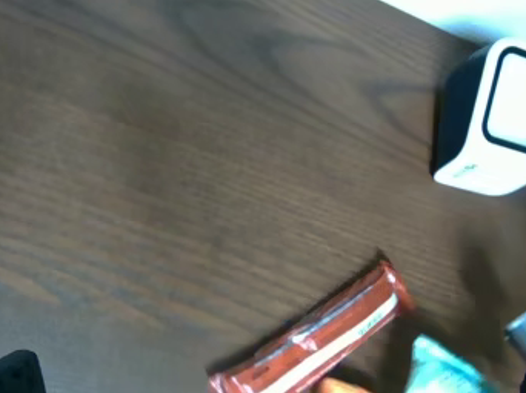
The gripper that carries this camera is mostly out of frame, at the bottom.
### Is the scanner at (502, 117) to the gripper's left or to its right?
right

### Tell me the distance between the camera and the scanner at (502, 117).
approximately 42 cm

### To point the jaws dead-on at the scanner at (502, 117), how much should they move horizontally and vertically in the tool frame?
right: 19 cm and down: 5 cm

